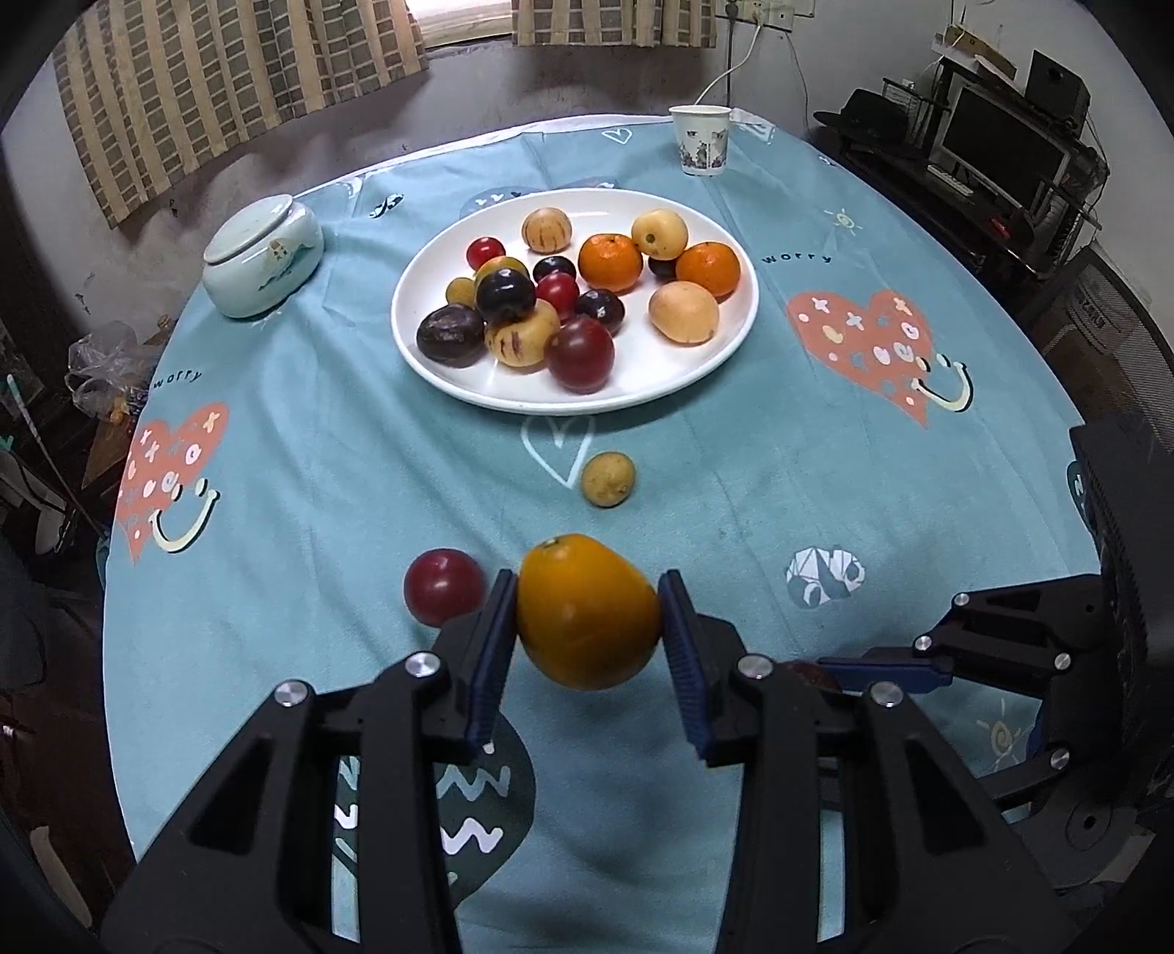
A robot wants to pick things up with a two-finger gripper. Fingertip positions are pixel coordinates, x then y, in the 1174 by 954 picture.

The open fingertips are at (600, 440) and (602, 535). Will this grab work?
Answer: No

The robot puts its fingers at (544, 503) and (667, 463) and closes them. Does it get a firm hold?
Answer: Yes

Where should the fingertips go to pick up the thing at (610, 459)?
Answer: [[561, 482], [653, 487]]

